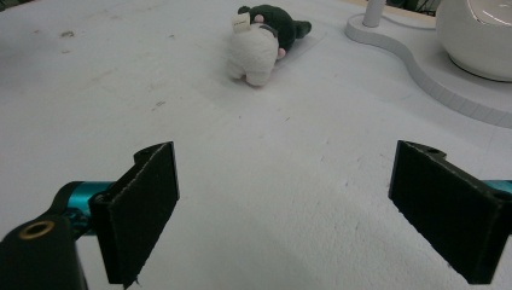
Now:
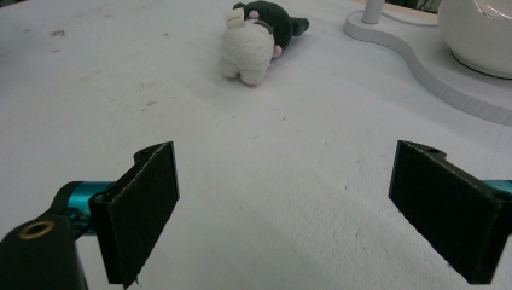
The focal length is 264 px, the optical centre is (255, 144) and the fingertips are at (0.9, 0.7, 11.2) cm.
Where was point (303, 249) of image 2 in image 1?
[307, 241]
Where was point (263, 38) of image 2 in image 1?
[268, 41]
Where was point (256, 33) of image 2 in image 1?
[262, 37]
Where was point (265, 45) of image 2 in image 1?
[269, 48]
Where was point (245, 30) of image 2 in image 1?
[251, 34]
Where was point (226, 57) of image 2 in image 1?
[232, 59]
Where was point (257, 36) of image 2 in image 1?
[262, 40]
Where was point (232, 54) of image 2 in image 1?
[238, 57]
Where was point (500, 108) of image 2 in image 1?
[493, 109]
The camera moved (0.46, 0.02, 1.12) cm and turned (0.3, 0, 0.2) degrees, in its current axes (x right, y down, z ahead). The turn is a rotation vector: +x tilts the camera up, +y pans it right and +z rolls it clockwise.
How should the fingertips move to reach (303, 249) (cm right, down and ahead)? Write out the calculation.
Same point in image 1: (307, 241)
Lens distortion: small
With the camera's turn undone = (307, 241) rotated by (-0.3, 0, -0.2) degrees = (307, 242)
Disparity in y = 242 - 249 = -7 px, too small to triangulate
Depth ~ 15.0 cm
Right of the camera = (x - centre x) * depth / focal length = (303 - 255) * 15.0 / 264 = 2.7 cm
Down from the camera = (y - centre y) * depth / focal length = (249 - 144) * 15.0 / 264 = 6.0 cm
Offset = (right, down, depth) - fingertips = (2.7, 6.0, 15.0) - (0.9, 0.7, 11.2) = (1.8, 5.3, 3.8) cm
If I closed now, would that point be between the fingertips? no
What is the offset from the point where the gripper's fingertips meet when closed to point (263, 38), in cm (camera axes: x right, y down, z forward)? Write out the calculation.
Same point in image 1: (268, 41)
Lens distortion: small
With the camera's turn undone = (268, 41) rotated by (-0.3, 0, -0.2) degrees = (268, 43)
Disparity in x = 268 - 263 = 5 px, too small to triangulate
Depth ~ 23.2 cm
Right of the camera = (x - centre x) * depth / focal length = (263 - 255) * 23.2 / 264 = 0.7 cm
Down from the camera = (y - centre y) * depth / focal length = (38 - 144) * 23.2 / 264 = -9.3 cm
Offset = (right, down, depth) - fingertips = (0.7, -9.3, 23.2) - (0.9, 0.7, 11.2) = (-0.2, -10.0, 12.0) cm
If I closed now, would that point be between the fingertips? no
